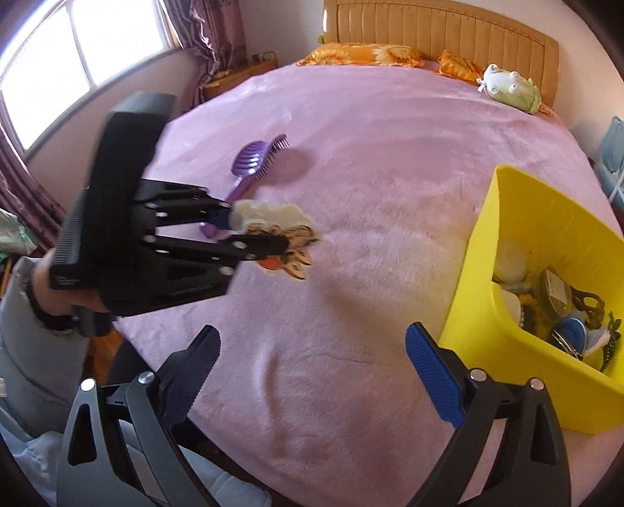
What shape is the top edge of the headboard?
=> Gently curved arch
What's the distance to the small orange-and-cream ornament seen at (293, 254) from the camera position? Answer in centimeters. Tell me briefly.
=> Approximately 20.8 centimetres.
Please report the distance between the lens and the pink bed cover seen at (351, 176). Answer in centimeters. Tell me briefly.
=> It's 34.9 centimetres away.
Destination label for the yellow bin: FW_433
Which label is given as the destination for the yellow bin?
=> FW_433
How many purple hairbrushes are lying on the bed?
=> One
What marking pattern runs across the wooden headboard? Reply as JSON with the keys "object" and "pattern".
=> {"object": "headboard", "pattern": "vertical lines"}
Compare the depth of the spot seen at (511, 261) and point (477, 343). Which is farther? Tell me briefly.
=> The spot seen at (511, 261) is the farther one.
